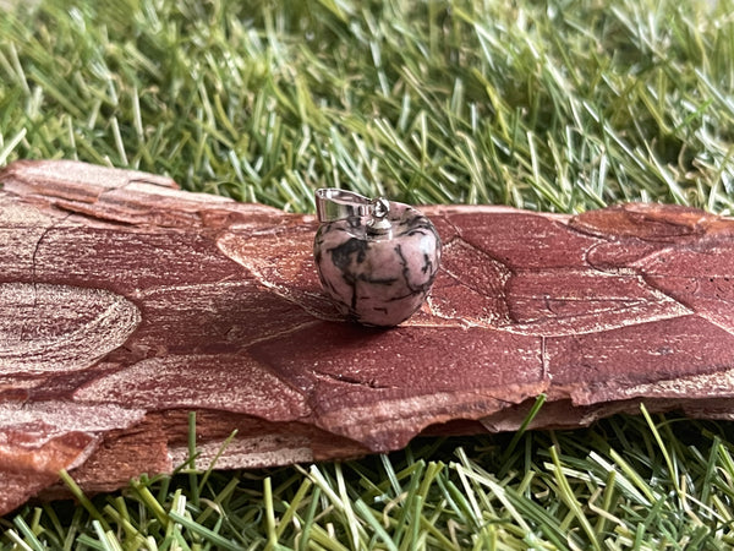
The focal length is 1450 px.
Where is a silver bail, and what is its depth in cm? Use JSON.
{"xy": [348, 205], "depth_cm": 17.7}
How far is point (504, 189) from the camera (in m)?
0.232
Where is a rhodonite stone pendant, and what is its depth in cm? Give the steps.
Location: (374, 256)
Opposite edges: (326, 189), (414, 311)
Span in the image = √((414 − 326)² + (311 − 189)²) = 150 px
Real span ≈ 1.8 cm
Distance from the camera = focal length × real span ÷ span in the image = 1450 × 1.8 ÷ 150 = 17.4 cm
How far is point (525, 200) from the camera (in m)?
0.232
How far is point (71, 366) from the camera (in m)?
0.174
